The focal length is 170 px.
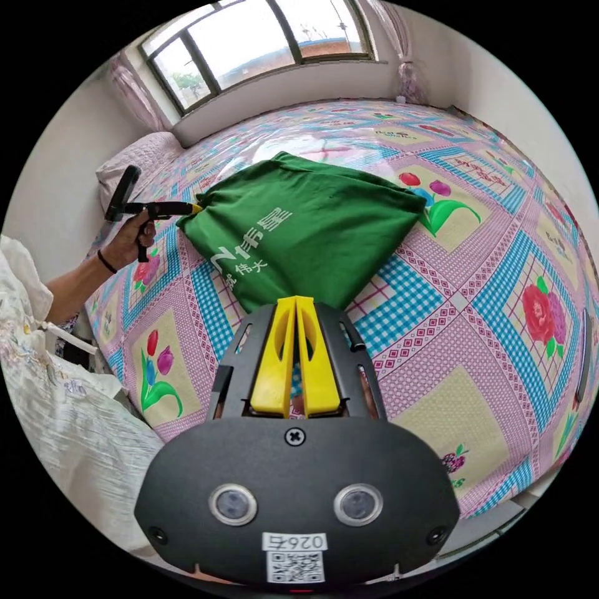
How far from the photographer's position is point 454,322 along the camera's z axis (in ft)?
0.516

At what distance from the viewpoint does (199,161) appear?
775 mm

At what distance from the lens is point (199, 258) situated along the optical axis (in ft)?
1.033

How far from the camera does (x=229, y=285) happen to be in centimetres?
25.2

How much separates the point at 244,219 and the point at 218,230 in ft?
0.195

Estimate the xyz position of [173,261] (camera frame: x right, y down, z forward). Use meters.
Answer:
(-0.313, -0.102, 0.350)

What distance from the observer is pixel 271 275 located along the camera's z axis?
0.236 meters

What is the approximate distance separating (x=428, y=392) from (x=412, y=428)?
0.043 meters

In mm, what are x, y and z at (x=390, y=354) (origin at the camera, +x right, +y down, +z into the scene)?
(95, 55, 169)

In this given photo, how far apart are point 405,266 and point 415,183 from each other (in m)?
0.216

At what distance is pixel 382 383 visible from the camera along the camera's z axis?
16.0 cm

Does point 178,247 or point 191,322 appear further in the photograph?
point 178,247

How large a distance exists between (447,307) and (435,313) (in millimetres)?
20

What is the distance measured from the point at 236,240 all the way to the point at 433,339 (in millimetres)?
326

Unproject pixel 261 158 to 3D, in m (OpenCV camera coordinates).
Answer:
(-0.138, -0.495, 0.468)

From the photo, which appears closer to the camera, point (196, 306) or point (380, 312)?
point (380, 312)

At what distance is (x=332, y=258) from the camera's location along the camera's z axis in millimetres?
218

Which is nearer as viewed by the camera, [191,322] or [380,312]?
[380,312]

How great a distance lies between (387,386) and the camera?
158 millimetres

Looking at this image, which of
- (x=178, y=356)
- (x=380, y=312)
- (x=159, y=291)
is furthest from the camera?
(x=159, y=291)

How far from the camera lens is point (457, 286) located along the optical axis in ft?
0.558

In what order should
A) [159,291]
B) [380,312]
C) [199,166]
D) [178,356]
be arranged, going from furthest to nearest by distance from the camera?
[199,166]
[159,291]
[178,356]
[380,312]

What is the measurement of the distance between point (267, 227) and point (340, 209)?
0.392 feet
